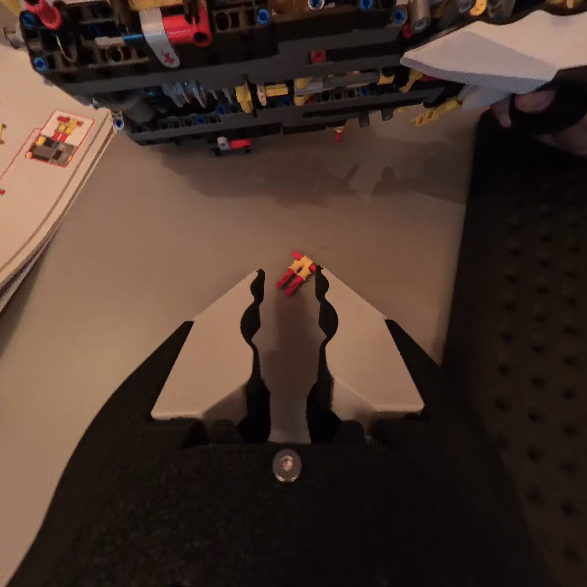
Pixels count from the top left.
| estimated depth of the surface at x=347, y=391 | 2.7 inches |
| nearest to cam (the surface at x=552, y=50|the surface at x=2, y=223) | the surface at x=552, y=50 |
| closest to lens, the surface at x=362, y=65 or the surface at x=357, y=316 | the surface at x=357, y=316 |
